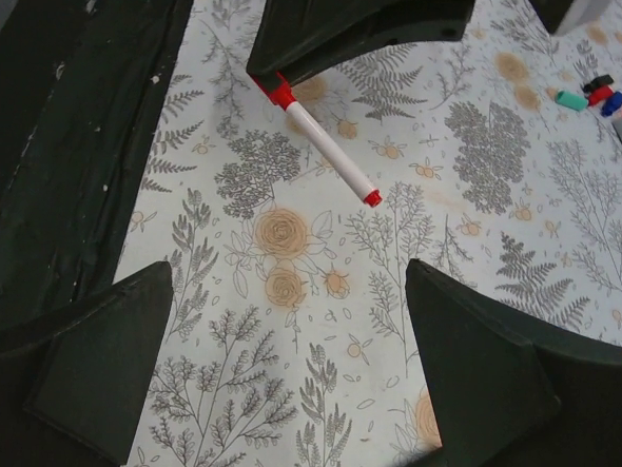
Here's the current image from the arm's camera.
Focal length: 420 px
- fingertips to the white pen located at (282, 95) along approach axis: 4.6in
